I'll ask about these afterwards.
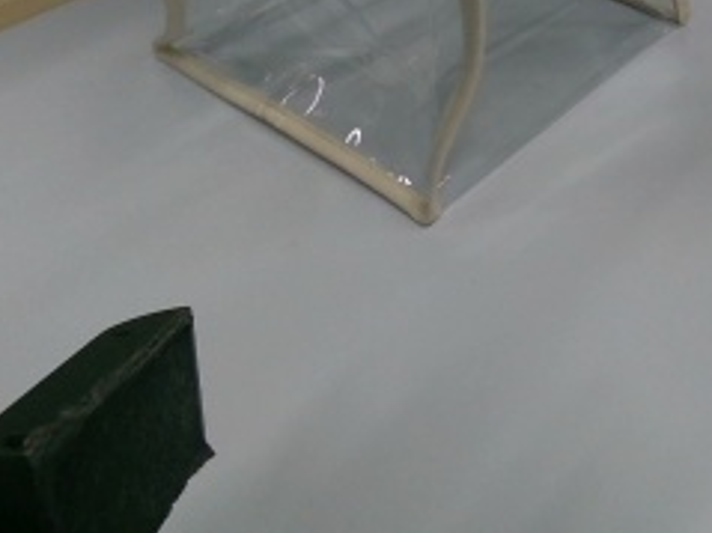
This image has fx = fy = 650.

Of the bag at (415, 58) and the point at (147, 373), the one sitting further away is the bag at (415, 58).
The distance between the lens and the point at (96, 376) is 8 cm.
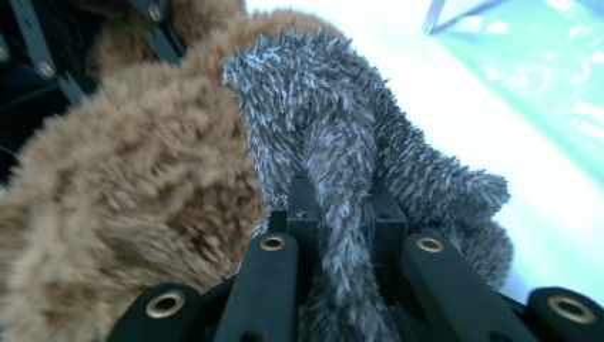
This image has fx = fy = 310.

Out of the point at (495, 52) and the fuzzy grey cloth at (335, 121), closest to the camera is the fuzzy grey cloth at (335, 121).
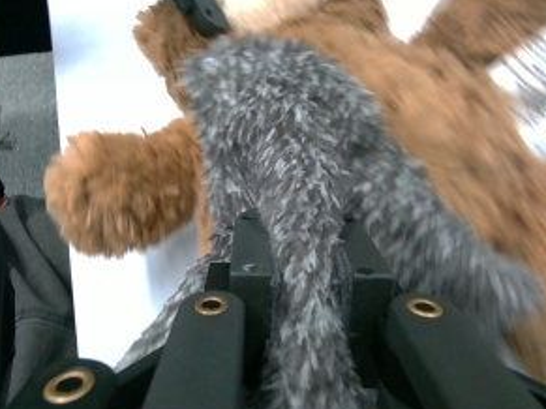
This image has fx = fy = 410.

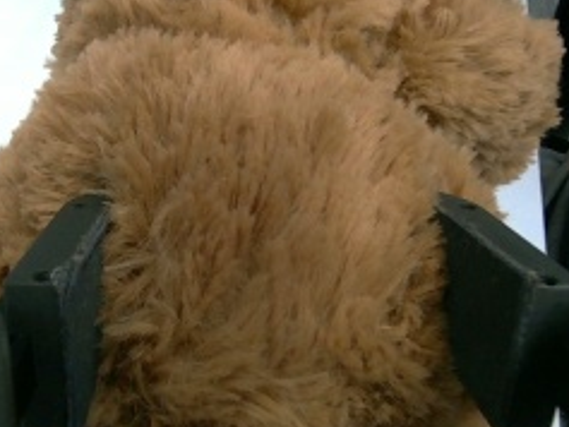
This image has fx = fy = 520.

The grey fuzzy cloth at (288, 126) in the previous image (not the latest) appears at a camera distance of 11 cm.
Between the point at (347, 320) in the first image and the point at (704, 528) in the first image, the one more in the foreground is the point at (704, 528) in the first image.
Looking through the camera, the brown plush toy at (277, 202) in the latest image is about 9 cm away.
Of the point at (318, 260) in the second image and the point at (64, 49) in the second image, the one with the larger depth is the point at (64, 49) in the second image.
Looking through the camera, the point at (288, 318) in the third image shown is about 8 cm away.
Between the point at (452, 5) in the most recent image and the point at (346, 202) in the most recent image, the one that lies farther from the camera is the point at (452, 5) in the most recent image.
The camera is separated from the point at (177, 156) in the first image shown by 33 cm.
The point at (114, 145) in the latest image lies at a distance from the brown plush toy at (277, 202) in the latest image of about 3 cm.
